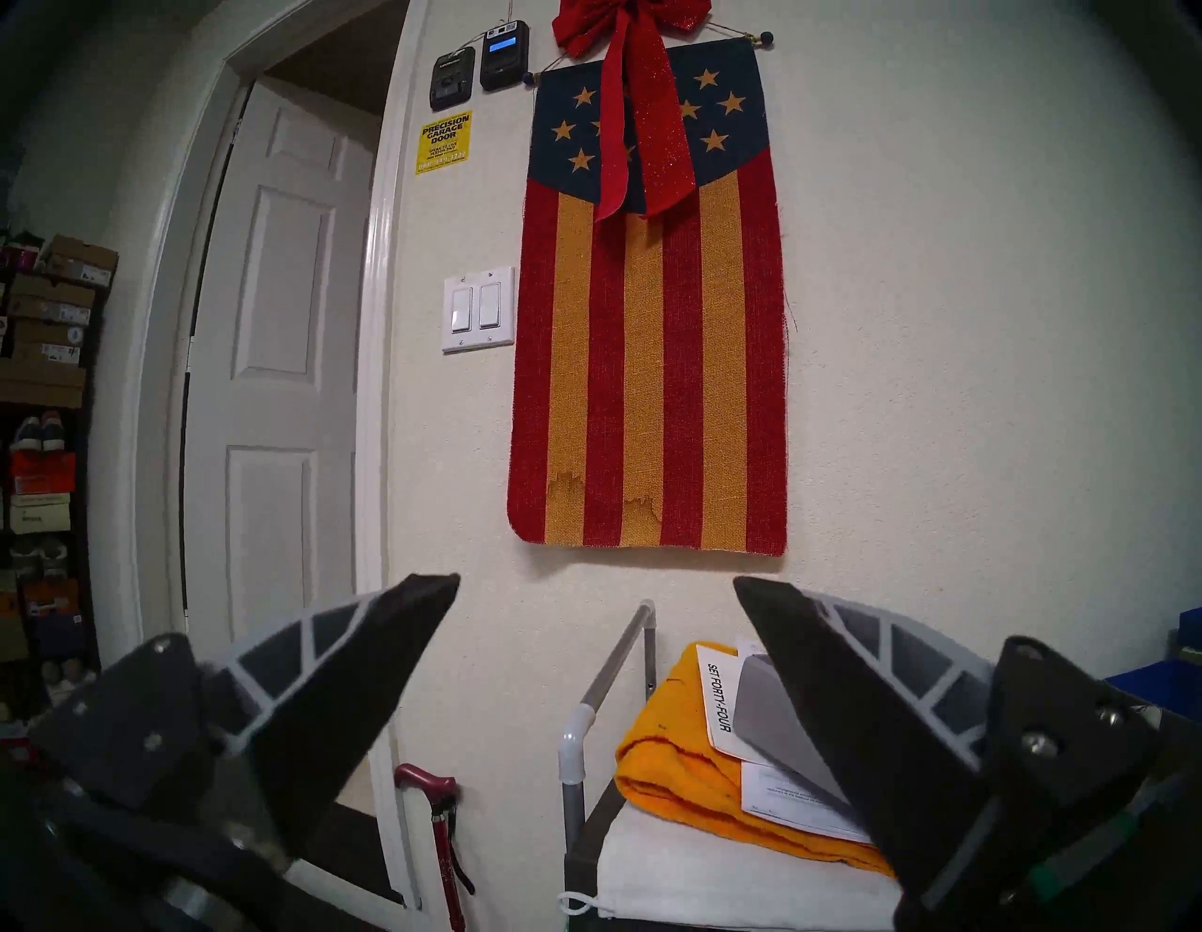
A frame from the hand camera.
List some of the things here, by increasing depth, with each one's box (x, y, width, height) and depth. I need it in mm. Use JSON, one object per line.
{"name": "orange folded cloth", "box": [615, 644, 277, 232], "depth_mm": 231}
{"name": "red ribbon bow", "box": [553, 0, 158, 219], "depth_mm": 548}
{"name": "american flag banner", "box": [508, 39, 278, 516], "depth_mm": 564}
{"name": "red walking cane", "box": [394, 763, 81, 169], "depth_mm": 595}
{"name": "white light switch", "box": [442, 267, 73, 86], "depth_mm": 638}
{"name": "yellow sticker", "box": [416, 111, 55, 63], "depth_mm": 685}
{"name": "white door", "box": [183, 79, 196, 580], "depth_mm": 1191}

